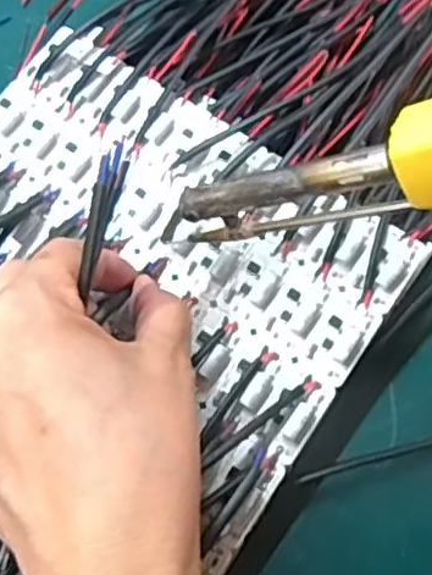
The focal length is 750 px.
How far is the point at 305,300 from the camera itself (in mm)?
301

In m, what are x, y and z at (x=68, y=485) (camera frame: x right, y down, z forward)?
(-0.039, 0.052, 0.208)

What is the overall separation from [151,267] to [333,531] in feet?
0.415

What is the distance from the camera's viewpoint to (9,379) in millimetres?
214

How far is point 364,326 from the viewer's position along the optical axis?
0.973ft

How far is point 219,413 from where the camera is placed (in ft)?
0.943

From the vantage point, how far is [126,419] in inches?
8.36

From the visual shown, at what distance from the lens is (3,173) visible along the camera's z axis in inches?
12.52

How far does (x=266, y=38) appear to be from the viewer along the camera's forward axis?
13.45 inches

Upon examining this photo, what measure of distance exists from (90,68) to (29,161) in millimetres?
51

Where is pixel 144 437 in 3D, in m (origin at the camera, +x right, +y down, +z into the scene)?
(-0.020, 0.041, 0.212)

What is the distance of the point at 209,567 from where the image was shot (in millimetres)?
279

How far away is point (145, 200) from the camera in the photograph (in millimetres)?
316

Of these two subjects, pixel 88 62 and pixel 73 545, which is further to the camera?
pixel 88 62

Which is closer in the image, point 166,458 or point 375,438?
point 166,458

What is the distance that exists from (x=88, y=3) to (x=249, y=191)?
7.67 inches

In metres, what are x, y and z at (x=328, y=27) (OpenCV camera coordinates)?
(0.055, -0.127, 0.352)

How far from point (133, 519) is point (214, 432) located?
0.083 m
